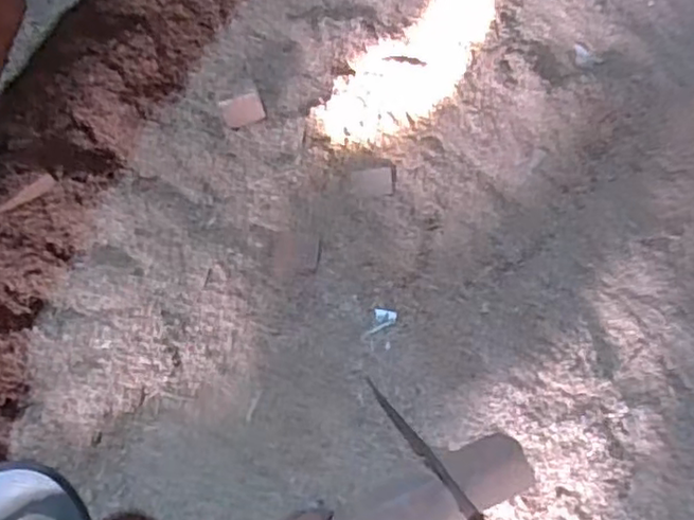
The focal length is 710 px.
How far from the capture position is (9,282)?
607mm

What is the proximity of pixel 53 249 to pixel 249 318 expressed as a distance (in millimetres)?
180

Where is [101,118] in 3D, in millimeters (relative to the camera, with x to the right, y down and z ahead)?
(-226, -131, 660)

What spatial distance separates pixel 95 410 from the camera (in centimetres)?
58.0

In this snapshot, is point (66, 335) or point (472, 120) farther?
point (472, 120)

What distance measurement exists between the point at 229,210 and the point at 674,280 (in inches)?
15.87

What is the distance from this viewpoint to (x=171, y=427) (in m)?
0.587

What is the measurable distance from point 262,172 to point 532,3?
0.343 metres

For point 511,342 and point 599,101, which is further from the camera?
point 599,101

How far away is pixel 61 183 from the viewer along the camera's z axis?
630mm

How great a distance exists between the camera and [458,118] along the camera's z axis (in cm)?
68.3

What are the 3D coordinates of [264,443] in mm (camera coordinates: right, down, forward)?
(-67, 149, 578)

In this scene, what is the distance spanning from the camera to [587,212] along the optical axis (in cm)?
63.1

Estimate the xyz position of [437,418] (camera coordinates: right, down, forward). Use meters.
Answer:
(0.074, 0.129, 0.573)

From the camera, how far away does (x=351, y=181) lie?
25.95 inches

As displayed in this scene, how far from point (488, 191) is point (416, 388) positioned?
194mm

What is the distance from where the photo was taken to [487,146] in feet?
2.174

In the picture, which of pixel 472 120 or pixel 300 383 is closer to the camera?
pixel 300 383

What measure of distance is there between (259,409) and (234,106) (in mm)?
281

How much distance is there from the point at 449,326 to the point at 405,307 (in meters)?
0.042

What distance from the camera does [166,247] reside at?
0.628 metres
